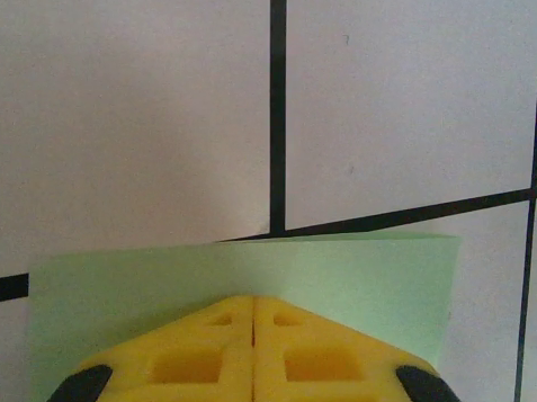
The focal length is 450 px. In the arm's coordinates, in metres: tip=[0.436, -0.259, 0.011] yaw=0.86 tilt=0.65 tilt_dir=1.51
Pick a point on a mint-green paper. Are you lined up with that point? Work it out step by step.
Mint-green paper: pixel (383, 283)
Spot straight below the gripper: (249, 316)
Error right in the image ≈ 0.040 m
Error up in the image ≈ 0.000 m
Image right, in the arm's axes = (cos(yaw), sin(yaw)) = (cos(0.86), sin(0.86)) = (0.652, 0.758)
Image up, in the arm's axes = (-sin(yaw), cos(yaw)) = (-0.758, 0.652)
Move = error right × image right + error up × image up = 0.040 × (0.652, 0.758) + 0.000 × (-0.758, 0.652) = (0.026, 0.030) m
New position = tip + move = (0.436, -0.259) + (0.026, 0.030) = (0.462, -0.229) m
Length of the move = √(0.026² + 0.030²) = 0.040 m
Lined up (within 0.02 m)? 0.040 ≥ 0.02, so no
